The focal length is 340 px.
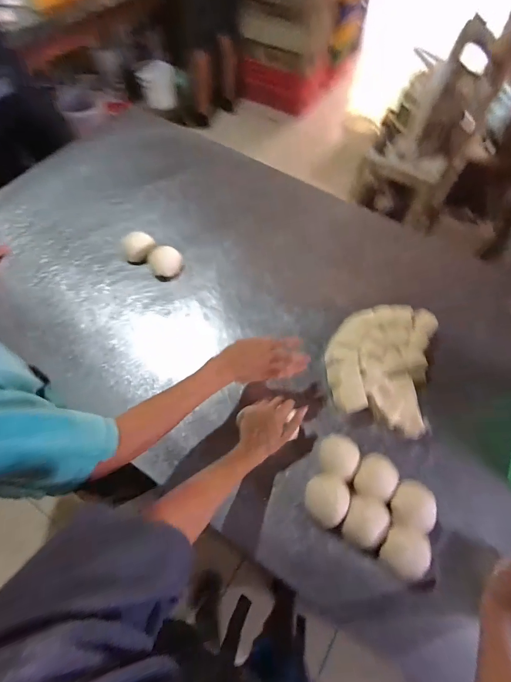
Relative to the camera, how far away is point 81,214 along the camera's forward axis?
97.0 centimetres

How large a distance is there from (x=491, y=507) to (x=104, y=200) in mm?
1215

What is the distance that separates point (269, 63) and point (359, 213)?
2002 millimetres

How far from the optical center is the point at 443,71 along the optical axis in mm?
1292

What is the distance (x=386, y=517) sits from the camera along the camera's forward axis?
58.5cm

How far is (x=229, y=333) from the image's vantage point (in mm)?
789

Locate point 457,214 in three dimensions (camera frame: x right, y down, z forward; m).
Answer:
(1.022, -0.638, 1.716)

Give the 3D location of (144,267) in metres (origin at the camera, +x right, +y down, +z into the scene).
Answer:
(-0.278, -0.183, 0.847)

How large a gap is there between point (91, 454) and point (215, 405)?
29.2 cm

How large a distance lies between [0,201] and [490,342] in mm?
1286

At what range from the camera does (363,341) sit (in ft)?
2.360

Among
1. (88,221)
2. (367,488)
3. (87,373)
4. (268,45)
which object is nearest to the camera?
(367,488)

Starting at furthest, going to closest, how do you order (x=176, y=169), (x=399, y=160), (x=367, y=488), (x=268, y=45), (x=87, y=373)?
(x=268, y=45), (x=399, y=160), (x=176, y=169), (x=87, y=373), (x=367, y=488)

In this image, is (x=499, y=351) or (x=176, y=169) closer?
(x=499, y=351)

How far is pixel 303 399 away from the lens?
71.8 centimetres

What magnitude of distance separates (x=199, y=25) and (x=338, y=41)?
883mm

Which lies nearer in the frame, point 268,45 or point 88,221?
point 88,221

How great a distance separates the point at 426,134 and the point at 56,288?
5.127 feet

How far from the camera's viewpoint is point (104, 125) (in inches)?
43.39

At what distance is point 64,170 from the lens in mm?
1014

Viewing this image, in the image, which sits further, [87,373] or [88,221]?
[88,221]

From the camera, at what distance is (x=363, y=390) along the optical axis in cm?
67.5

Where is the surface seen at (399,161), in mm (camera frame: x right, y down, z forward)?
(658, -819, 1546)
